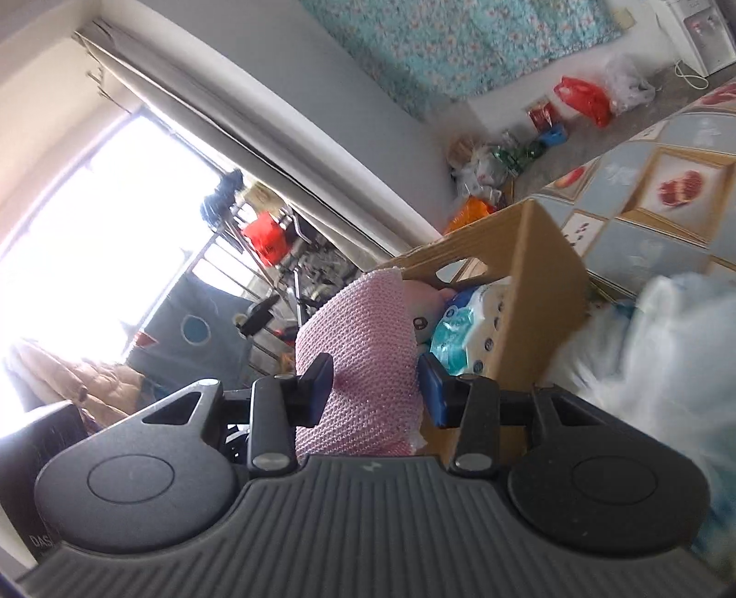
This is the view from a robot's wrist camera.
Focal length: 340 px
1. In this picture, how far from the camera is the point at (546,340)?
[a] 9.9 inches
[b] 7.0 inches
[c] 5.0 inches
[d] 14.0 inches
[a]
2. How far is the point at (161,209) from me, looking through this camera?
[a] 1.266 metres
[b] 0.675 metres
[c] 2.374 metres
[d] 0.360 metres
[c]
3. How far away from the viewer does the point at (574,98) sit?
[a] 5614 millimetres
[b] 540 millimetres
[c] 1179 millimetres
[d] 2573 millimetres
[c]
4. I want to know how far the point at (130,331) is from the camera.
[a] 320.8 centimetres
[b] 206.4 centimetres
[b]
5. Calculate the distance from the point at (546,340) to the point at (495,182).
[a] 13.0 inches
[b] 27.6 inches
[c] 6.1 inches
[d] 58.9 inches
[d]
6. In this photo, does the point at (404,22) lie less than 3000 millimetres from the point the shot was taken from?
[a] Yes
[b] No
[a]
